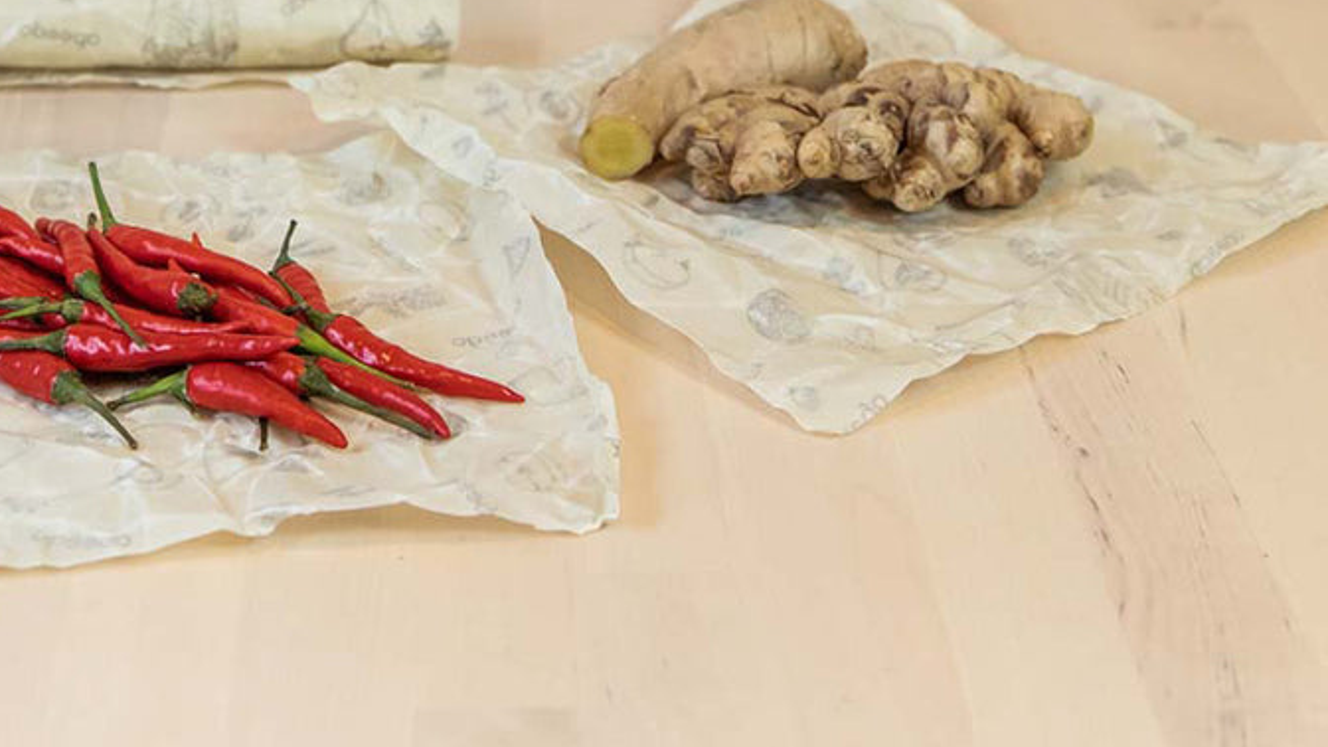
Lengthwise, the ginger root near (884, 135) comes in at around 11 cm.
The scene depth at the beeswax food wrap near (58, 473) is 97 cm.
Measured in 3D, the distance from the red chili pepper near (117, 344) to the pile of red chilies near (143, 319) is 1 cm.
